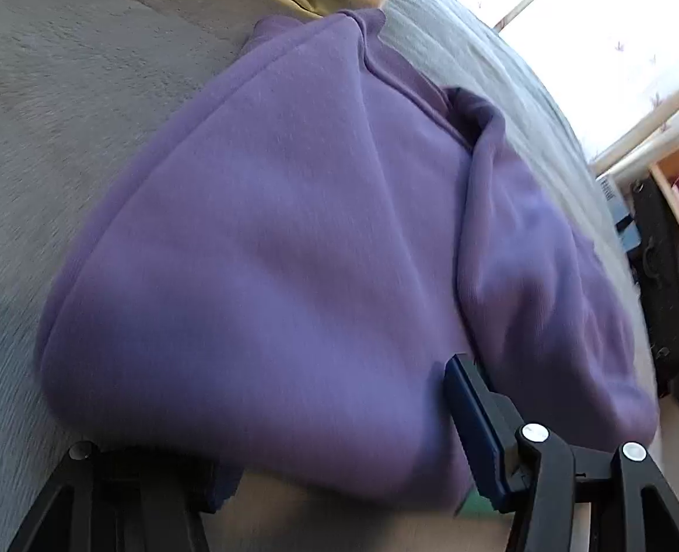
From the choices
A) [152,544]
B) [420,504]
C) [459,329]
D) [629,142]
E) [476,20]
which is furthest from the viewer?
[629,142]

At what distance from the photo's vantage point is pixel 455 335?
0.131 meters

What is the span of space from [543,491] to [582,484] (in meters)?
0.018

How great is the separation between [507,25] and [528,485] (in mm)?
1345

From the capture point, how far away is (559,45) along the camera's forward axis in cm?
89.6

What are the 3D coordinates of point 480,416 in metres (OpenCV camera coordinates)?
(0.035, 0.035, 0.079)

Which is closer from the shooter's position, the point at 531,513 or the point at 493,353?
the point at 531,513

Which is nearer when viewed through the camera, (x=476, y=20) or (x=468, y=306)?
(x=468, y=306)

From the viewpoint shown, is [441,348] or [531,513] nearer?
[531,513]

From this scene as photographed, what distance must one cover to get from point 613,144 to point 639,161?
169 mm

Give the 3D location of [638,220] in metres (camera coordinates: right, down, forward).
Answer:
(1.097, -0.202, 0.969)

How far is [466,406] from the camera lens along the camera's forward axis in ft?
0.287

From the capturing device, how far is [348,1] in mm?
231

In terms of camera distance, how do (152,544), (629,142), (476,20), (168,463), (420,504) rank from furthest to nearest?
(629,142), (476,20), (420,504), (168,463), (152,544)

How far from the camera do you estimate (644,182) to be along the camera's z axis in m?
0.968

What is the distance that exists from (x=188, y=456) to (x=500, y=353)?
123 mm

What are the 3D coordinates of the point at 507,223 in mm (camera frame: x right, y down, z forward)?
(89, -28, 174)

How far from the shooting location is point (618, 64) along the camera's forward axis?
84.5cm

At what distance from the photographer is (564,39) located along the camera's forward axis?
868mm

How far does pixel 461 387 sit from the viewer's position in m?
0.091

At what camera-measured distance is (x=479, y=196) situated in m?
0.168

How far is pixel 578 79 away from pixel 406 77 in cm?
129.2

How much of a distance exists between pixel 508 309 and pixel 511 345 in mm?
15
